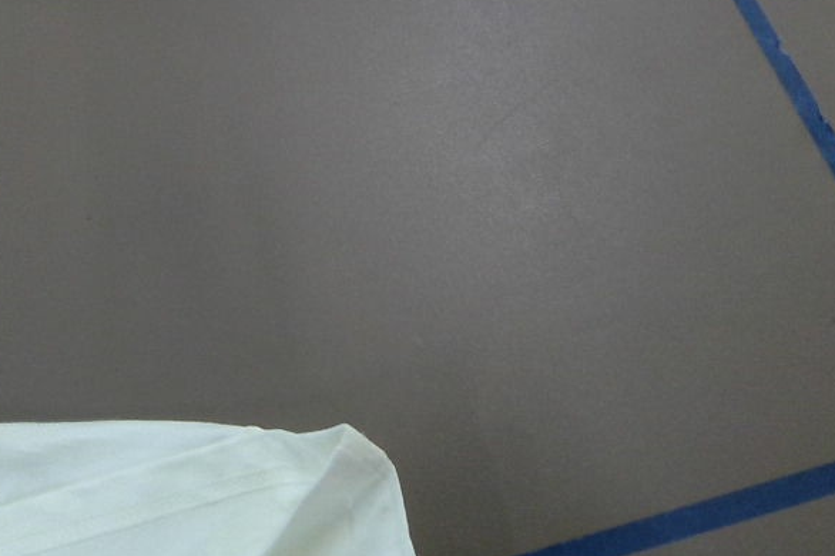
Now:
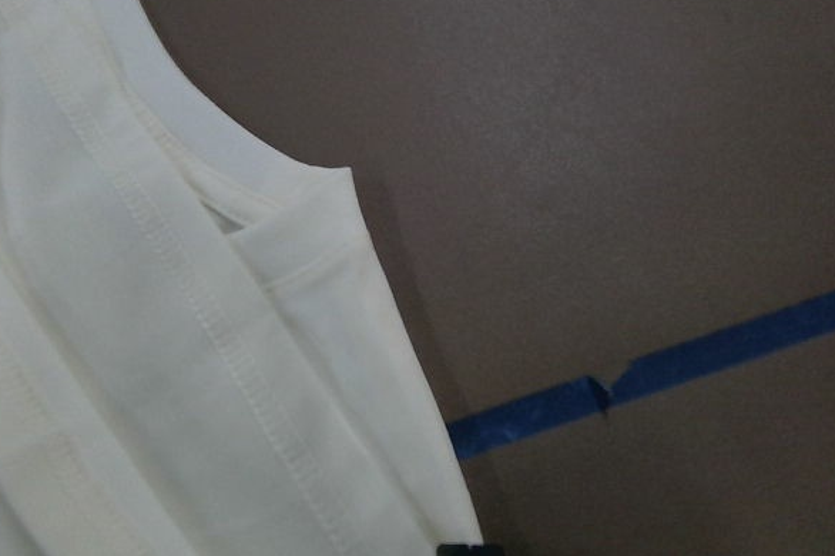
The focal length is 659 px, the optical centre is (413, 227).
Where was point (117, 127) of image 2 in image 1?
out of view
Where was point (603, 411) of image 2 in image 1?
out of view
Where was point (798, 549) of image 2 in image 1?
out of view
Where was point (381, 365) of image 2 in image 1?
out of view
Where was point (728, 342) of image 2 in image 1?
out of view
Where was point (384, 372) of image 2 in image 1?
out of view
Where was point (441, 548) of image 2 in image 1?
out of view
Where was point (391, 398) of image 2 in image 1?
out of view
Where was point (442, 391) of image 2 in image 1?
out of view
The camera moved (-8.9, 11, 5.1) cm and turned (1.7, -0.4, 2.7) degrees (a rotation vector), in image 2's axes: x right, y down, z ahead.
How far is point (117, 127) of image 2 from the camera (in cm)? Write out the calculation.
Same point in image 1: out of view, so can't triangulate
Estimated depth ≈ 22.5 cm
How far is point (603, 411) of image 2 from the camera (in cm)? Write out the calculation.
Same point in image 1: out of view, so can't triangulate
Estimated depth ≈ 17.4 cm
